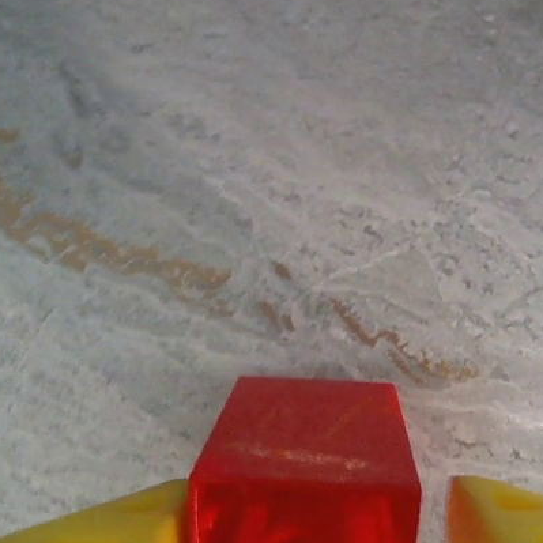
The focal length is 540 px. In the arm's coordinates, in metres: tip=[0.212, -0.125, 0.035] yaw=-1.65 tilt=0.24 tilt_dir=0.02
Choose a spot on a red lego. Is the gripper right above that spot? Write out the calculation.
Red lego: pixel (305, 442)
Going straight down, the gripper lands at: (325, 507)
Offset right in the image ≈ -0.003 m
Offset up in the image ≈ 0.016 m
Image right, in the arm's axes = (cos(yaw), sin(yaw)) = (cos(-1.65), sin(-1.65)) = (-0.079, -0.997)
Image up, in the arm's axes = (-sin(yaw), cos(yaw)) = (0.997, -0.079)
Move = offset right × image right + offset up × image up = -0.003 × (-0.079, -0.997) + 0.016 × (0.997, -0.079) = (0.016, 0.002) m
New position = tip + move = (0.212, -0.125) + (0.016, 0.002) = (0.228, -0.123) m
Distance to move = √(0.016² + 0.002²) = 0.016 m
Lined up (within 0.02 m)? 0.016 < 0.02, so yes
